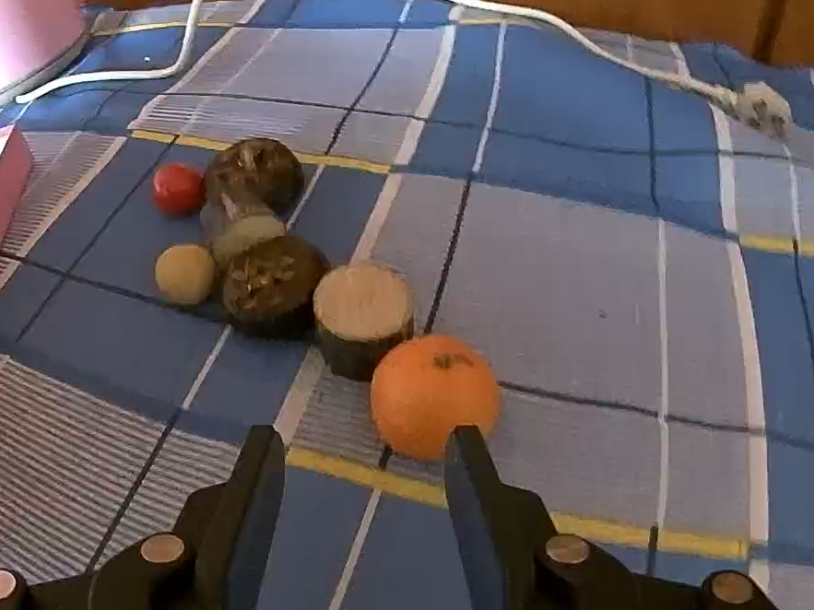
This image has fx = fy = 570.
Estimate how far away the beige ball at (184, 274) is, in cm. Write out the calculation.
Real span ≈ 2.6 cm
Endpoints: (184, 243), (184, 307)
Span in pixels = 307 - 243 = 64 px
Distance = focal length × real span / span in pixels = 570 × 2.6 / 64 = 23.2 cm
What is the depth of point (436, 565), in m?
0.156
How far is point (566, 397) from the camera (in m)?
0.191
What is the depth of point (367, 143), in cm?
29.6
